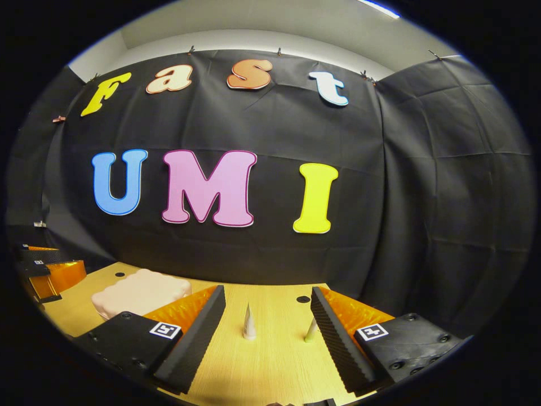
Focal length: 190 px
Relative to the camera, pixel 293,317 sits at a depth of 496 millimetres.
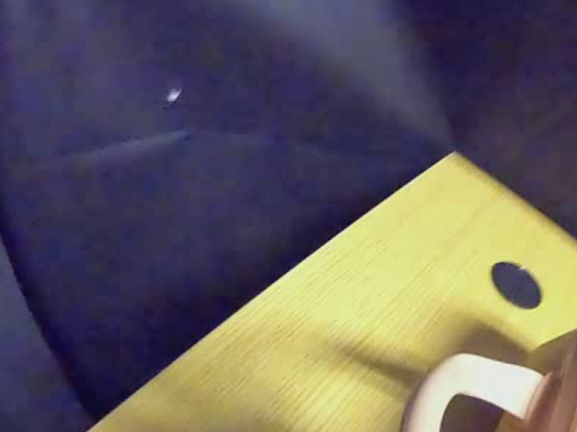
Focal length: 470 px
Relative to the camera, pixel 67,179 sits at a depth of 425 millimetres.
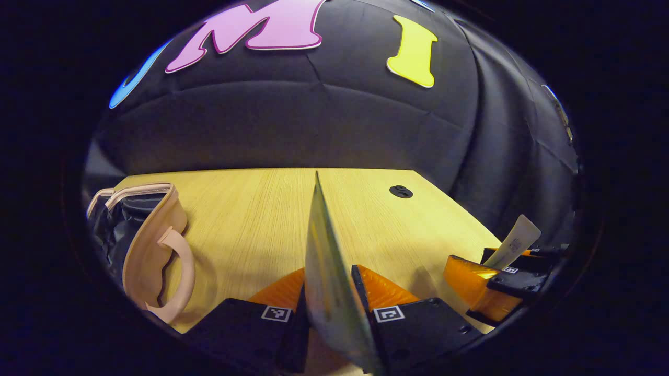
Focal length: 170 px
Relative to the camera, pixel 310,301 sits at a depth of 81 millimetres.
